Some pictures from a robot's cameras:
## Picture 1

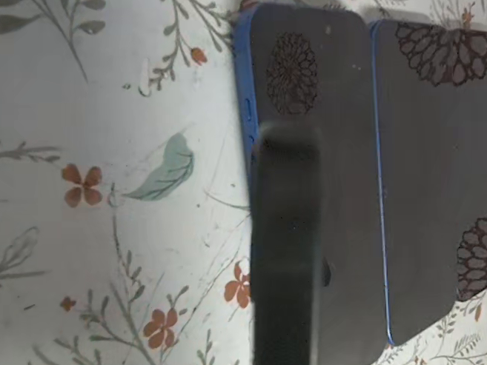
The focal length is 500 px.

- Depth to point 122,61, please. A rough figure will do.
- About 157 mm from the camera.
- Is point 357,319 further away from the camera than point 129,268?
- Yes.
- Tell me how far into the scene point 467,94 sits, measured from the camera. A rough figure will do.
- It's 279 mm away.
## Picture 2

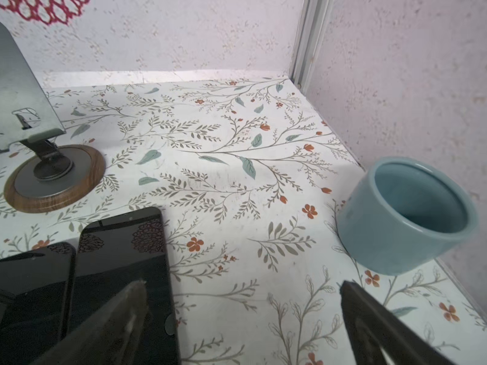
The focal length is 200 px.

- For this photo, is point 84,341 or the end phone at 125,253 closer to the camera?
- It's point 84,341.
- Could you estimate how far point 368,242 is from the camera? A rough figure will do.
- Somewhere near 173 mm.
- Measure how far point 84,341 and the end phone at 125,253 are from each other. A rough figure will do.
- Around 135 mm.
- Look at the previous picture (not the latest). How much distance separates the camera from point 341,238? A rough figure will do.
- Somewhere near 207 mm.
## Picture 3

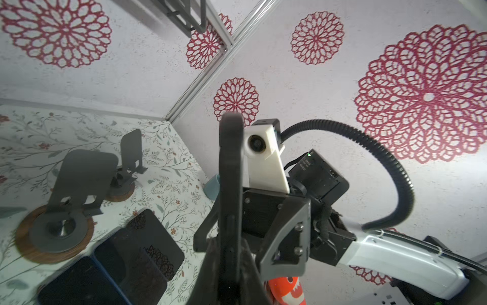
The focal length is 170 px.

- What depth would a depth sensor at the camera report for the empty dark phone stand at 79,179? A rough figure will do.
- Approximately 247 mm.
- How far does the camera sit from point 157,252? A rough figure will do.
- Maybe 372 mm.
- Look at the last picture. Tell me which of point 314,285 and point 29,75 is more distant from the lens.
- That would be point 314,285.
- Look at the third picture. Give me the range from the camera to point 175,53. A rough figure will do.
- Its depth is about 567 mm.
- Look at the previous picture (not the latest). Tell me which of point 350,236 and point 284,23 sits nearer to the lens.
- Point 350,236 is the nearer one.
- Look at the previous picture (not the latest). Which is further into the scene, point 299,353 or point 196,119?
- Point 196,119 is farther.
